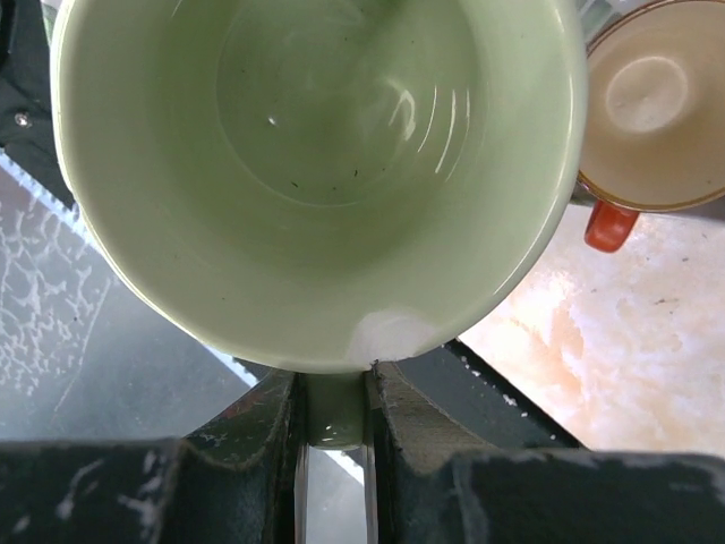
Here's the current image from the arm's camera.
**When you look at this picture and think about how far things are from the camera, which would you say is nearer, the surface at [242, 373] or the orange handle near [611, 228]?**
Looks like the orange handle near [611, 228].

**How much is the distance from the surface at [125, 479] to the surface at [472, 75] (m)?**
Estimated: 0.122 m.

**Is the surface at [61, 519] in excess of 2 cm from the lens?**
Yes.

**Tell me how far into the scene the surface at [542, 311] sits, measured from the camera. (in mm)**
Approximately 254 mm.

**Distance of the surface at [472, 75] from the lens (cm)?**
Estimated at 12.6 cm.

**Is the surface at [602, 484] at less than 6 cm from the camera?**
Yes.

